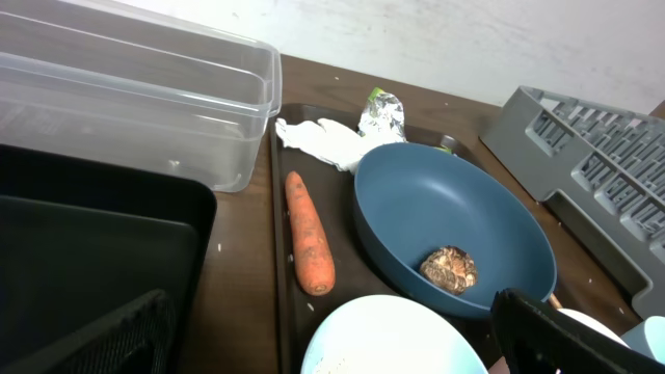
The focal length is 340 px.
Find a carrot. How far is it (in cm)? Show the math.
Position in the image: (313, 258)
Edge pixels: (292, 235), (323, 231)
Apparent size = √((323 − 292)² + (235 − 231)²) = 31 px
Real size ≈ 2.5 cm
Depth = focal length × real size / apparent size = 340 × 2.5 / 31 = 27.4 cm
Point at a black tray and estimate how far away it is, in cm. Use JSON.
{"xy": [361, 281], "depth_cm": 28.1}
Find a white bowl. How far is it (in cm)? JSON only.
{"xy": [381, 336], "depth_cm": 22.4}
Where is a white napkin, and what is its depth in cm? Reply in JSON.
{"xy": [324, 139], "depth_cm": 38.9}
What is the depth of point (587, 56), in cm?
70.1
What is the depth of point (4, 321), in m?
0.185
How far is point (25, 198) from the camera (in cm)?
23.8
